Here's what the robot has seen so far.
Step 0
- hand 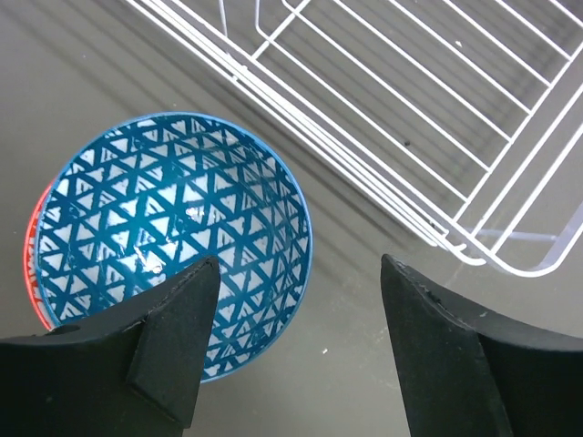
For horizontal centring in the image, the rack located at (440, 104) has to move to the left.
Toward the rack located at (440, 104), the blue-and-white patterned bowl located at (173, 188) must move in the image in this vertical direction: up.
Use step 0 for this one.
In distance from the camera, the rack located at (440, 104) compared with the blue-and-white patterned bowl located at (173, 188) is farther.
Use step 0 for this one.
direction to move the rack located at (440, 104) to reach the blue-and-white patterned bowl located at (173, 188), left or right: left
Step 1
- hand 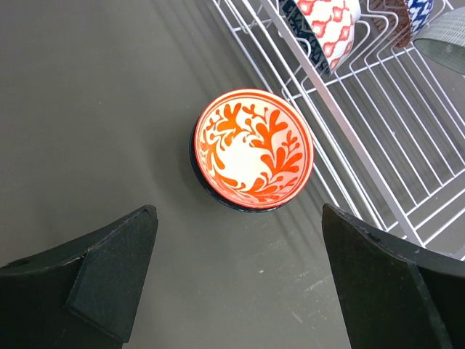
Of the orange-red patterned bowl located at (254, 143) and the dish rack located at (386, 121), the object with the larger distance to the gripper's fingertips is the dish rack.
